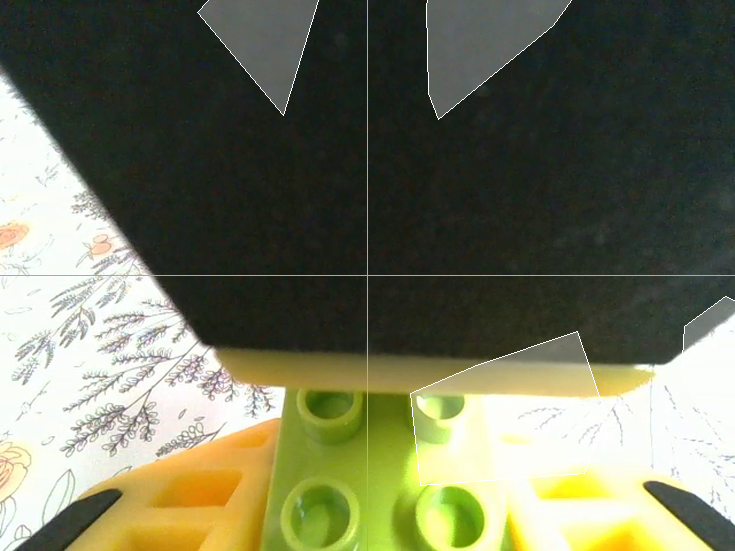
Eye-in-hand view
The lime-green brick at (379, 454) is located 32 mm from the end effector's fingertips.
